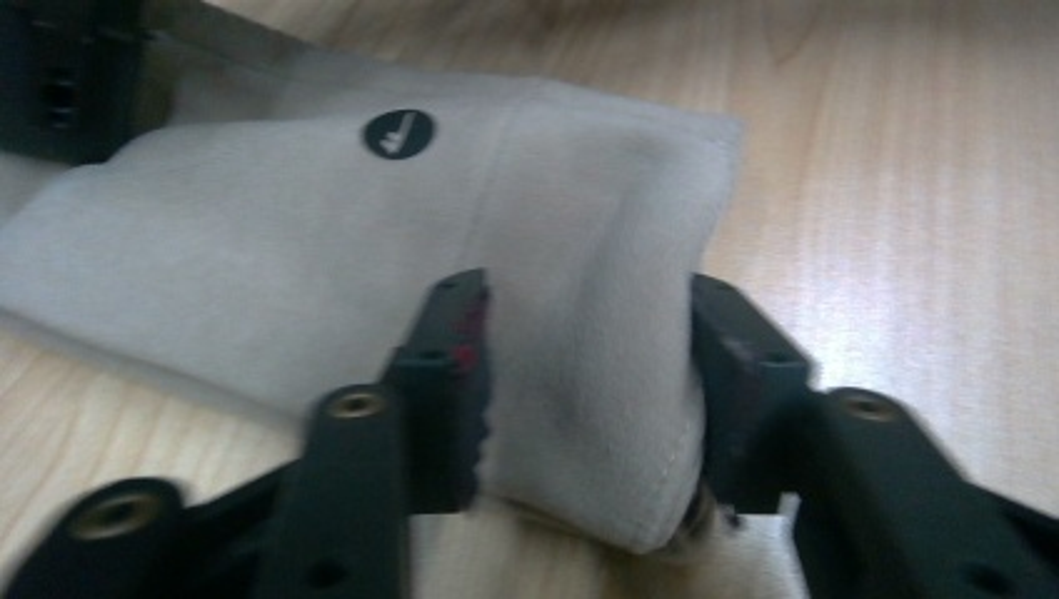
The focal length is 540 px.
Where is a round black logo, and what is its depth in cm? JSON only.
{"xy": [398, 131], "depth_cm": 12.8}
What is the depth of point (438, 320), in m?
0.082
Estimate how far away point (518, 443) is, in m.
0.091
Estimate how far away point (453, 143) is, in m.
0.122
